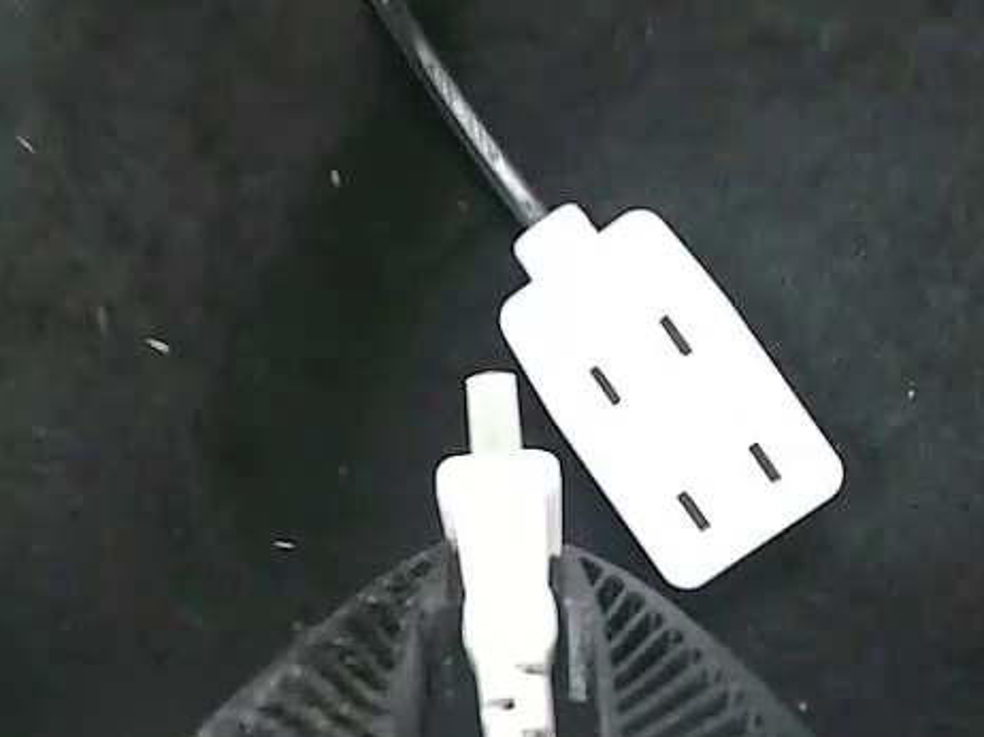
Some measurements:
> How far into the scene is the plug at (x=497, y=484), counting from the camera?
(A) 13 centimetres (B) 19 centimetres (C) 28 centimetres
(A) 13 centimetres
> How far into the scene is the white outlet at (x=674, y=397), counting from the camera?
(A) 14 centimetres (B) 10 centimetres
(A) 14 centimetres
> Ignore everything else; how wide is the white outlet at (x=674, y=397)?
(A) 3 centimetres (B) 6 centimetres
(A) 3 centimetres
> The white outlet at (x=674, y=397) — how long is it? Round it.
6 centimetres.
